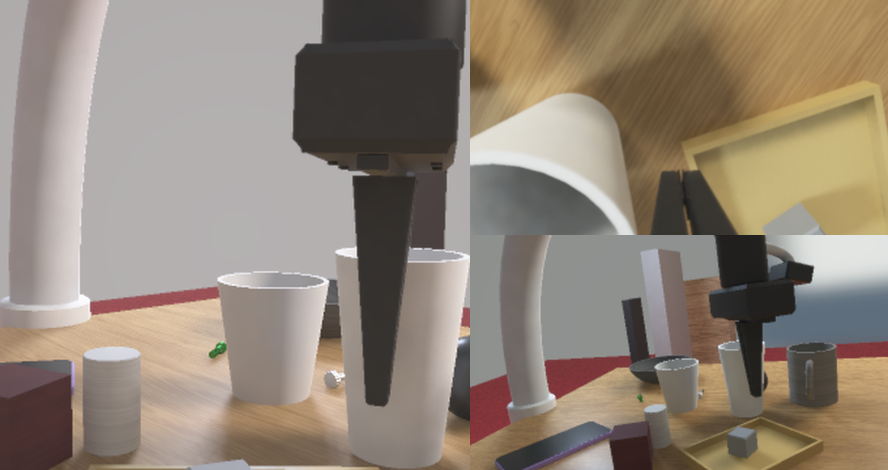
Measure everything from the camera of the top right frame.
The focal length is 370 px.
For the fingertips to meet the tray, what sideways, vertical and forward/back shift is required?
84 mm to the right, 24 mm down and 43 mm forward from the fingertips.
